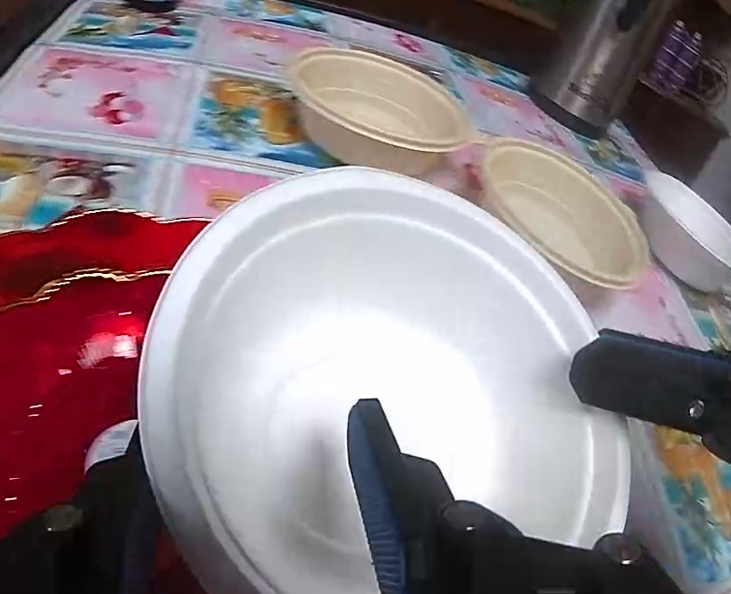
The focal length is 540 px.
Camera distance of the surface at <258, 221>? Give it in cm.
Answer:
12.6 centimeters
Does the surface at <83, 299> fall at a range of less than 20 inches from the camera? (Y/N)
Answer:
Y
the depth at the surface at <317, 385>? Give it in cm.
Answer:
15.0 centimeters
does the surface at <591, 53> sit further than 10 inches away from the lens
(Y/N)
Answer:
Y
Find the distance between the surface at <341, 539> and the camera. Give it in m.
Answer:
0.133 meters
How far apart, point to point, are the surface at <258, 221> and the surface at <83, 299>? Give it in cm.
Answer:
11.5 centimeters
